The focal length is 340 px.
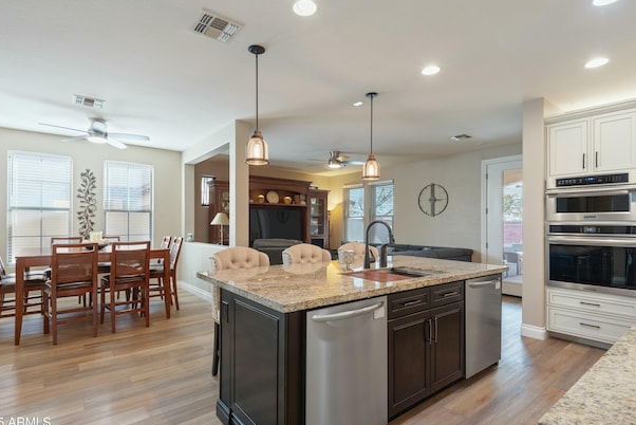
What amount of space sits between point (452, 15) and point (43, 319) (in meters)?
5.02

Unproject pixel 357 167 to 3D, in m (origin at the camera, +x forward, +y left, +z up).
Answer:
(8.27, -0.97, 1.10)

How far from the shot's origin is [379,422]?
1933 mm

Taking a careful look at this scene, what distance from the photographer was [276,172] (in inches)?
334

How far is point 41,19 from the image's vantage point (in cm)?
230

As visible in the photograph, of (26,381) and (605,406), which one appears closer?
(605,406)

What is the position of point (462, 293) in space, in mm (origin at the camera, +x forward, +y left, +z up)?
(2551, -1090, -613)

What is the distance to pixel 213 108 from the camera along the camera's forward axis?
4120 mm

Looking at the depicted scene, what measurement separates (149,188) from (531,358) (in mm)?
6315

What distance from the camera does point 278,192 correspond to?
7.93 m

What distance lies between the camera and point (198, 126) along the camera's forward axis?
4885mm

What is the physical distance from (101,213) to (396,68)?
211 inches

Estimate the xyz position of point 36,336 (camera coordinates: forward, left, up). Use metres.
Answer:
(3.63, 3.10, -1.37)

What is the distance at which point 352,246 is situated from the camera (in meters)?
3.61

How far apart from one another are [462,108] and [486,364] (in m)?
2.86

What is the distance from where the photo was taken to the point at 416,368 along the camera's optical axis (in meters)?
2.21

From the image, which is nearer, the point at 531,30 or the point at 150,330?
the point at 531,30

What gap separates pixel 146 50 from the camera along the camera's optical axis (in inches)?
107

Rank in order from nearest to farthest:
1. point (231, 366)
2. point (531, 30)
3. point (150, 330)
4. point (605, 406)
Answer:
point (605, 406), point (231, 366), point (531, 30), point (150, 330)

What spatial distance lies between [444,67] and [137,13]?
2451mm

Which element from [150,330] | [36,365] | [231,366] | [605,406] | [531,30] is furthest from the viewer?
[150,330]

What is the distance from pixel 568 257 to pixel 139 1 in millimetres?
4434

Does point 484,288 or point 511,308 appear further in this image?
point 511,308
